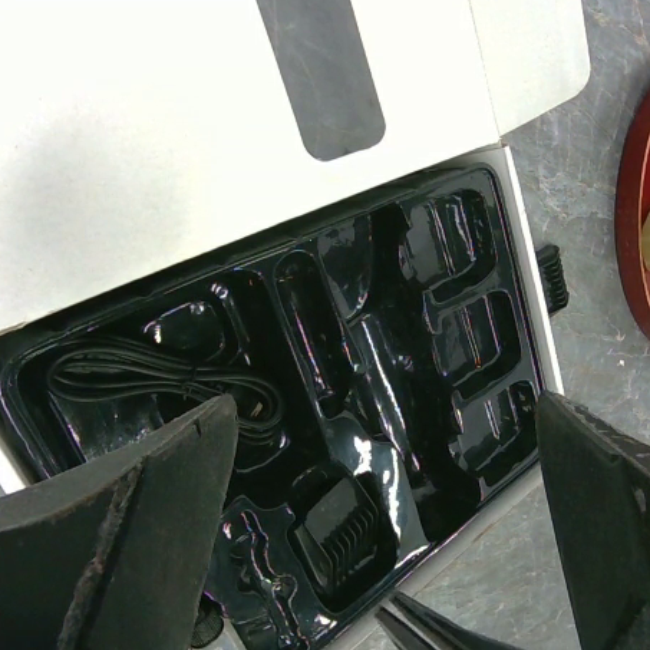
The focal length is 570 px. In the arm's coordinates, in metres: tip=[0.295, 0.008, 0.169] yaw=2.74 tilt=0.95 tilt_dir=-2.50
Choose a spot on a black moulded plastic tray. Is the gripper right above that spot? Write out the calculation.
Black moulded plastic tray: pixel (378, 306)
Spot straight below the gripper: (224, 354)
Offset right in the image ≈ 0.084 m
Offset up in the image ≈ 0.019 m
Image right, in the arm's axes = (cos(yaw), sin(yaw)) = (cos(2.74), sin(2.74)) = (-0.920, 0.391)
Image up, in the arm's axes = (-sin(yaw), cos(yaw)) = (-0.391, -0.920)
Move = offset right × image right + offset up × image up = 0.084 × (-0.920, 0.391) + 0.019 × (-0.391, -0.920) = (-0.085, 0.015) m
New position = tip + move = (0.295, 0.008) + (-0.085, 0.015) = (0.210, 0.023) m
Distance to move = √((-0.085)² + 0.015²) = 0.086 m
Lined up (within 0.02 m)? 0.086 ≥ 0.02, so no
